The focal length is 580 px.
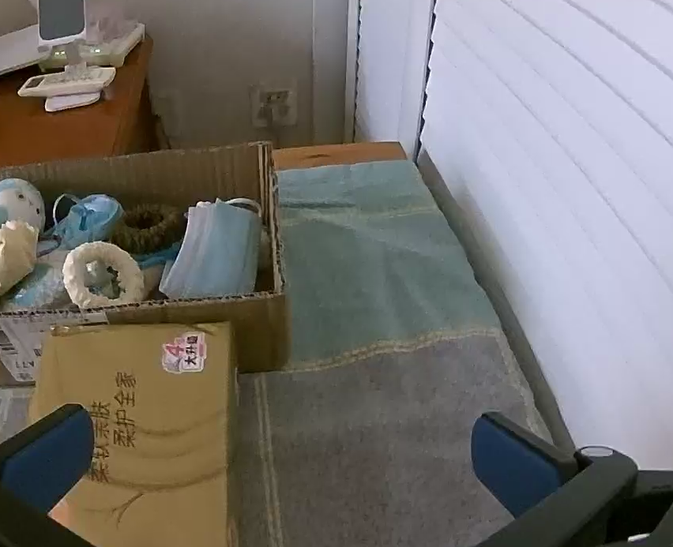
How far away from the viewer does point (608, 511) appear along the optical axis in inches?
2.94

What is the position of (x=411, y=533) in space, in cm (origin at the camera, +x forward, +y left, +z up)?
(25.9, -3.8, -12.3)

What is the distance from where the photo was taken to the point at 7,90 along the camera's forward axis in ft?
2.40

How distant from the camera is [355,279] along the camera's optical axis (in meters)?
0.38

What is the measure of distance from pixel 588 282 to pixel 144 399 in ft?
0.75

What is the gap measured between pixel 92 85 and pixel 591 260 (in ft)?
2.09

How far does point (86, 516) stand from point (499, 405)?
0.22m

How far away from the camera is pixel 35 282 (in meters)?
0.30

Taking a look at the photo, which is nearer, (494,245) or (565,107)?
(565,107)

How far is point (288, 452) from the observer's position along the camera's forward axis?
11.43 inches

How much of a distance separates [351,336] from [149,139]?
681 millimetres

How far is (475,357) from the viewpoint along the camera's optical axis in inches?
13.25

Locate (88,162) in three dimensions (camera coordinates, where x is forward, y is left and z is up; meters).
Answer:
(0.363, 0.165, 0.075)

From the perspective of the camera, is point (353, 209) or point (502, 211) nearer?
point (502, 211)

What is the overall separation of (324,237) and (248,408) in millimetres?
147

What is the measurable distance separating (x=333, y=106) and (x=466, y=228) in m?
0.66

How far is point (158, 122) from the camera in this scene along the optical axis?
1007mm

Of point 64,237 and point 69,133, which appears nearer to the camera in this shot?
point 64,237

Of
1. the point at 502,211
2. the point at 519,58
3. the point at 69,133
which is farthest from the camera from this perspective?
the point at 69,133

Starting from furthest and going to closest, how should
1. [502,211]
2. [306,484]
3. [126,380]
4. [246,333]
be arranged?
[502,211]
[246,333]
[306,484]
[126,380]

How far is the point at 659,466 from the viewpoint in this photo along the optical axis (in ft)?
0.76

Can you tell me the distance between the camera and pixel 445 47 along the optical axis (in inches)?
17.63

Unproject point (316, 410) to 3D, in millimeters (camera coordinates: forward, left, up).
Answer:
(310, 10, -74)
